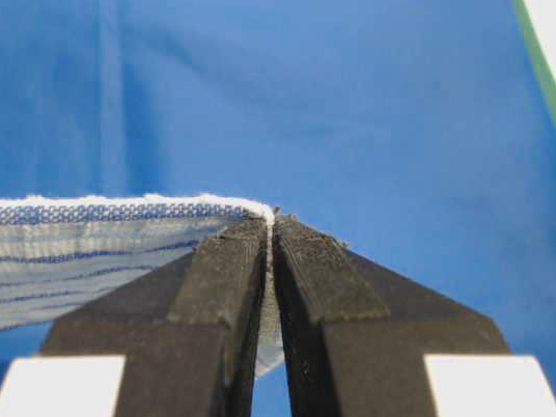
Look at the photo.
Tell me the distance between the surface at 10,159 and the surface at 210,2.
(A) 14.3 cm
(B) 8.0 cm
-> A
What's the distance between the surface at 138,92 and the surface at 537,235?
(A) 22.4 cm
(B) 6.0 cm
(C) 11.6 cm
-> A
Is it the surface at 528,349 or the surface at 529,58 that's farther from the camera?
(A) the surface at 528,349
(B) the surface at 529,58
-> B
